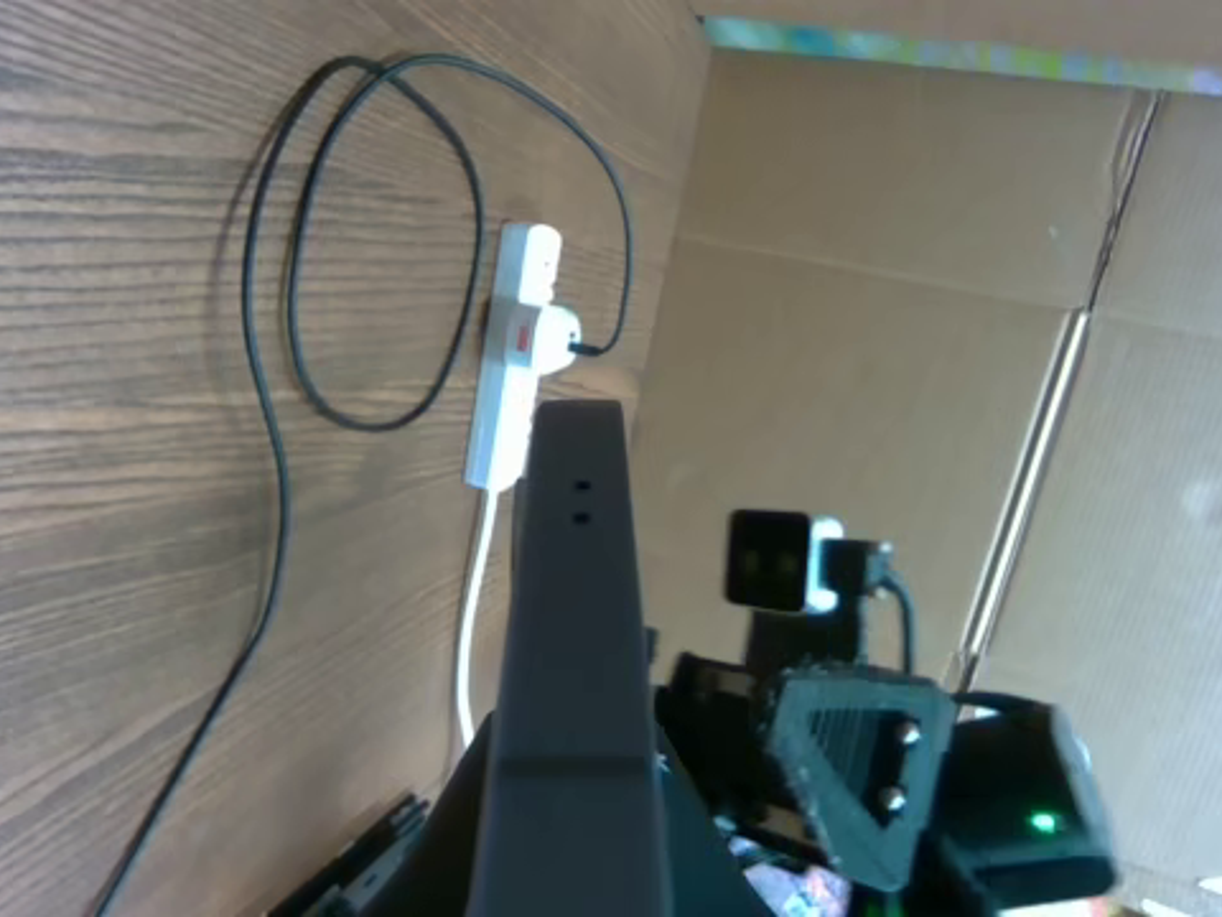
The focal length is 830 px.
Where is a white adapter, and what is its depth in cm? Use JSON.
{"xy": [535, 329], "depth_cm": 59.6}
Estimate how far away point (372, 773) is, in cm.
64.4
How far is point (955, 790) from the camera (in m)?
0.329
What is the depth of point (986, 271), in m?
0.848
